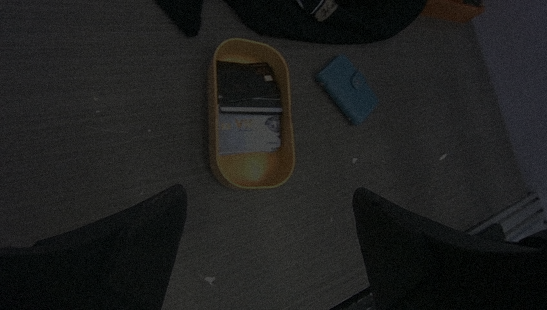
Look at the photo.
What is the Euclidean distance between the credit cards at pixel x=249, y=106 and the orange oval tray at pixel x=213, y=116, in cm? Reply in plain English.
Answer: ~5.4 cm
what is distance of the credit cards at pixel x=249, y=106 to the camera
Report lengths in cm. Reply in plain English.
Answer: Looks like 35.6 cm.
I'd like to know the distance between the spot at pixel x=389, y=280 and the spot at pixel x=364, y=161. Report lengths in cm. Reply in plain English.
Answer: Just about 37.8 cm.
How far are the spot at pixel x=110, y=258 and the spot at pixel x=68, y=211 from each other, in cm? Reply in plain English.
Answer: It's about 25.7 cm.
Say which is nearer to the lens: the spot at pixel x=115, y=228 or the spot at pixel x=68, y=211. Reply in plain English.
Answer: Looks like the spot at pixel x=115, y=228.
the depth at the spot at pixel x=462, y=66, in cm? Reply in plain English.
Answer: I'd say 64.6 cm.
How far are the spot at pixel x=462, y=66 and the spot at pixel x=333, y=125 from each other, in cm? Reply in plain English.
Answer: 43.2 cm
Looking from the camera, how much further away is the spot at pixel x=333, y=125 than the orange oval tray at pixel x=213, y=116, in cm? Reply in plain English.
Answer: Depth difference is 12.1 cm.
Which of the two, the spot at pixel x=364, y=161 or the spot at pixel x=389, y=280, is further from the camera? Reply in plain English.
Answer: The more distant is the spot at pixel x=364, y=161.
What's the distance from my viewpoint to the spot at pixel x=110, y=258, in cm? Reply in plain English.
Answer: Around 7.9 cm.
